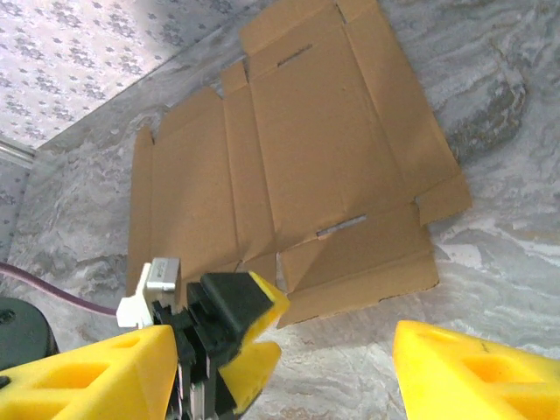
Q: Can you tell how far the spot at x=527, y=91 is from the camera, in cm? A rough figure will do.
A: ~31cm.
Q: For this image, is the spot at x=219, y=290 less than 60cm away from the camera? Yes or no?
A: Yes.
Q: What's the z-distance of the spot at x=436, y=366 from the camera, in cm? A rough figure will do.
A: ~7cm.
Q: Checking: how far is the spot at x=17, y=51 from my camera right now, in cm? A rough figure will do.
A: ~63cm.
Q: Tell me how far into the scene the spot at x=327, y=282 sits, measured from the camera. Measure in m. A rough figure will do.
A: ~0.35m.
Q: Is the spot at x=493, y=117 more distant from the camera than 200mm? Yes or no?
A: Yes.
